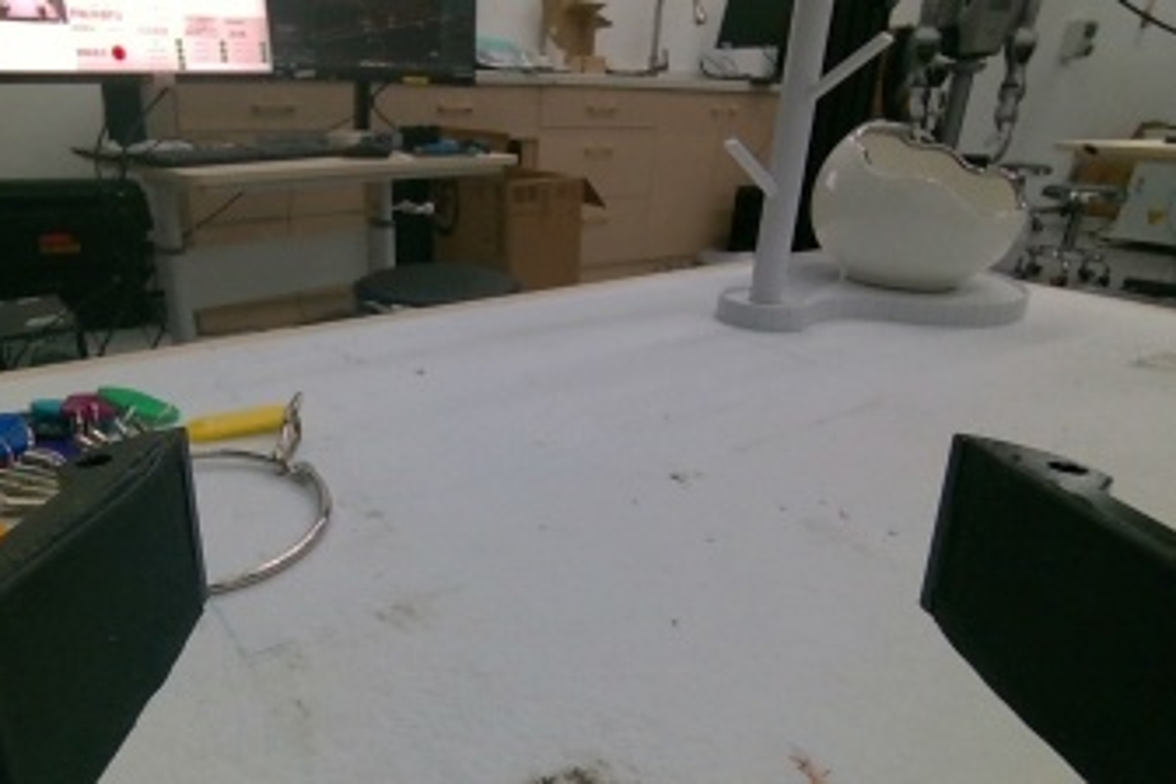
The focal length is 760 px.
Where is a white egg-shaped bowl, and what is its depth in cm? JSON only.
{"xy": [915, 215], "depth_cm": 48.8}
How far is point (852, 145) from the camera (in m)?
0.520
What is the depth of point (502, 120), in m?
2.683
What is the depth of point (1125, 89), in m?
3.310
